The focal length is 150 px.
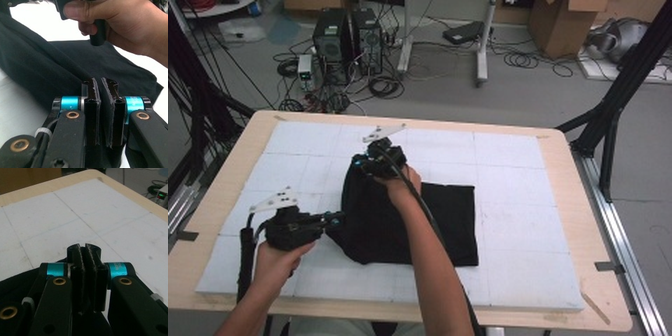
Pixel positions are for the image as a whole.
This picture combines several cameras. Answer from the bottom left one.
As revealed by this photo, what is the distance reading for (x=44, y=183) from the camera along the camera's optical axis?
449mm

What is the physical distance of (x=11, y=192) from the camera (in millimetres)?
410

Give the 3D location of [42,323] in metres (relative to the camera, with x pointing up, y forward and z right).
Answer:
(-0.023, 0.047, -0.013)

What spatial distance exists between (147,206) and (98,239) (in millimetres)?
172

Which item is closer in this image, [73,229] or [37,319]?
[37,319]

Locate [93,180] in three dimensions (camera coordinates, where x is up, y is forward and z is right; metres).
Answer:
(0.194, 0.420, 0.025)

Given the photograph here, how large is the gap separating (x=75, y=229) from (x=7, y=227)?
136 mm

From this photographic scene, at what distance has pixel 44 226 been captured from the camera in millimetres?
292

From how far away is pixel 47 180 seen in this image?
1610 mm

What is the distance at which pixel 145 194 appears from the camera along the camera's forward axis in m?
1.680

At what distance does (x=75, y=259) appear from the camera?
9.2 centimetres

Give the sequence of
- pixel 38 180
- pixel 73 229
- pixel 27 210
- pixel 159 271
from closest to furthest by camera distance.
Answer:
pixel 159 271
pixel 73 229
pixel 27 210
pixel 38 180

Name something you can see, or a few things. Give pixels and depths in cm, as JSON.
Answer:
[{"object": "bare board", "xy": [24, 220], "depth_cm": 30.2}]

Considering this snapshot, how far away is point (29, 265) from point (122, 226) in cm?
18.5

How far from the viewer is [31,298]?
0.065 metres

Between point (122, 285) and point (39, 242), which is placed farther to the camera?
point (39, 242)

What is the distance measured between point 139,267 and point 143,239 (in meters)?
0.061

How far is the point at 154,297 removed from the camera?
2.62 inches
